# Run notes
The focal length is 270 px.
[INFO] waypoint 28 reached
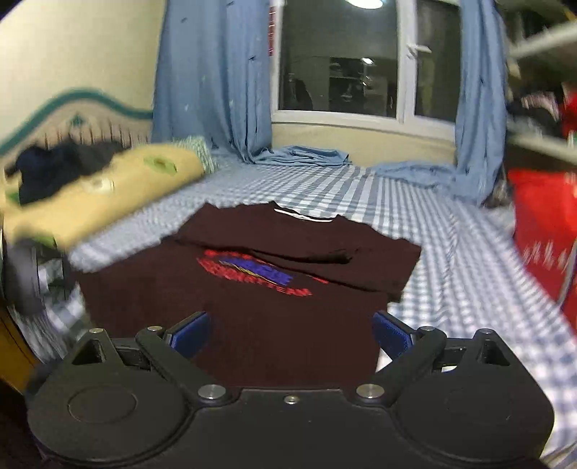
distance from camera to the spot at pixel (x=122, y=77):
126.3 cm
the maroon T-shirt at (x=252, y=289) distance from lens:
44.9 cm
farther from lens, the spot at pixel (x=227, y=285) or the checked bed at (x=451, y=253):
the checked bed at (x=451, y=253)
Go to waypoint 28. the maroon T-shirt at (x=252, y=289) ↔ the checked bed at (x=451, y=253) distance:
50.1 cm
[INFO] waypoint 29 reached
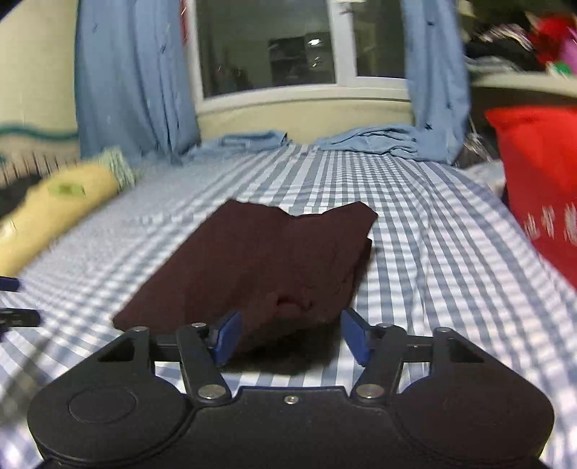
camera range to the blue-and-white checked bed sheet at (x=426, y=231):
45.4 cm
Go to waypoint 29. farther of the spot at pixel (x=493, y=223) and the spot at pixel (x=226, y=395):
the spot at pixel (x=493, y=223)
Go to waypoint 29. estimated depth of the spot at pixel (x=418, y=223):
48.7 cm
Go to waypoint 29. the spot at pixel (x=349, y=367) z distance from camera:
24.8 cm
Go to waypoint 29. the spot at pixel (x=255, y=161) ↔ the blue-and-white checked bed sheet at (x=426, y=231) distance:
79.9 cm
